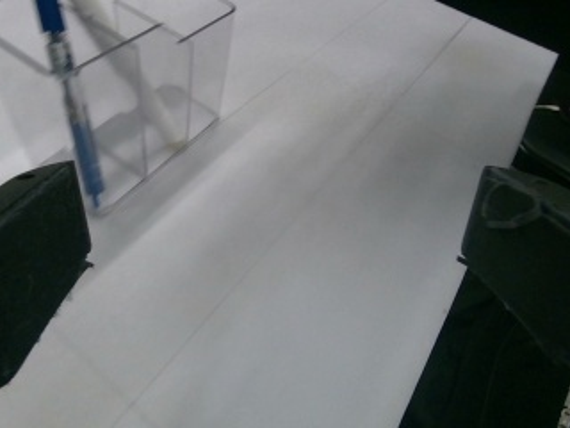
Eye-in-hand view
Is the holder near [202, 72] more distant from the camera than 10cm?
yep
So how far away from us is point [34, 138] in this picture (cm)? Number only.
19.3
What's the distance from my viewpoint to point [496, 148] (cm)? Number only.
35.4
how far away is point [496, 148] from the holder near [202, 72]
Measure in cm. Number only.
26.5
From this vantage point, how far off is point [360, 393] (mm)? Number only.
202
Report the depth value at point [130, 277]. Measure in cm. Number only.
20.6
